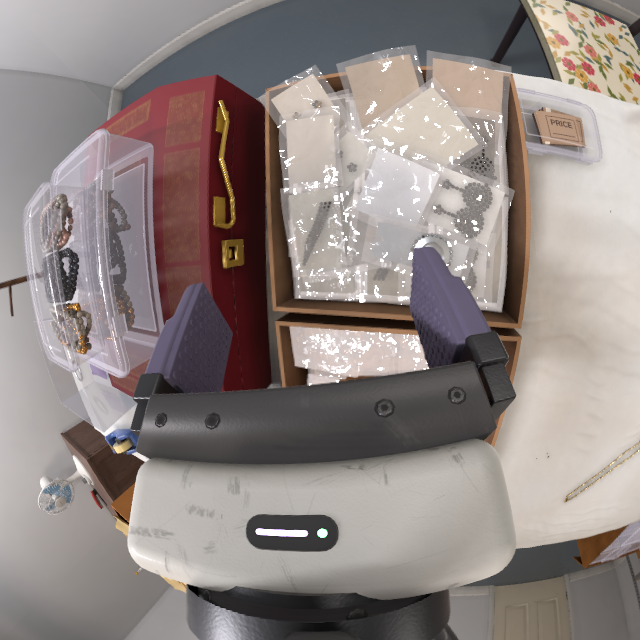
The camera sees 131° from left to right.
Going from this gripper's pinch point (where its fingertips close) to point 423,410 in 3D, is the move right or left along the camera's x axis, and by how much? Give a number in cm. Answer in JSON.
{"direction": "right", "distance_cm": 2.8}

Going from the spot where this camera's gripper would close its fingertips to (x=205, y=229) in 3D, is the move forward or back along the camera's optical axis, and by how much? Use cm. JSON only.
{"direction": "forward", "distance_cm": 8.9}

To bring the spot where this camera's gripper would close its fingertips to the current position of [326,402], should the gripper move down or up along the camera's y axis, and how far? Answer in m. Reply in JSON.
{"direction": "down", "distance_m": 0.032}

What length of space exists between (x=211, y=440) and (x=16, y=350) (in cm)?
176.4

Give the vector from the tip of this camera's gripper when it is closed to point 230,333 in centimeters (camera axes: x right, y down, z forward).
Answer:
(-4.4, 1.9, 1.3)

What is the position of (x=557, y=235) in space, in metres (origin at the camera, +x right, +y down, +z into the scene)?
(0.243, -0.086, 0.204)

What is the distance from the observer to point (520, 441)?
10.81 inches

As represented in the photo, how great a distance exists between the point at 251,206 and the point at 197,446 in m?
0.266

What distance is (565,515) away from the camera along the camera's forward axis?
27.0 centimetres

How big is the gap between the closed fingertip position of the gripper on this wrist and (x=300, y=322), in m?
0.133

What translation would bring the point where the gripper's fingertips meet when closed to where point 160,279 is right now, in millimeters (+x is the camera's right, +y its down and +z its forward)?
(-144, -26, 98)

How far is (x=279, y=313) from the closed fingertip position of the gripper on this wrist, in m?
0.211

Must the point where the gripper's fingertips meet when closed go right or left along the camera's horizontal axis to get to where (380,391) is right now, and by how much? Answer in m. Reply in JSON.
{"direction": "right", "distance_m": 0.018}

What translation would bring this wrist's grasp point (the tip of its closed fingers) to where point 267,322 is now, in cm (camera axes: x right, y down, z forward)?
(-6.1, 1.5, 21.2)

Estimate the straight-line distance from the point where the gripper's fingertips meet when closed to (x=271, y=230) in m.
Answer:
0.139

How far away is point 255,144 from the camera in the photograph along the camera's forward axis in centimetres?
25.8

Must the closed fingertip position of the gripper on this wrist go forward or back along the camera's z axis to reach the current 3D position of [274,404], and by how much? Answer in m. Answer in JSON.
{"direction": "back", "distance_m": 0.064}

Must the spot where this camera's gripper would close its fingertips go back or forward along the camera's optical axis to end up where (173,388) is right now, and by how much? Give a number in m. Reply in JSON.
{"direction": "back", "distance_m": 0.039}

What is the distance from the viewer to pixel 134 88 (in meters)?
1.130

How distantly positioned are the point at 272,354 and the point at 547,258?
34.5cm
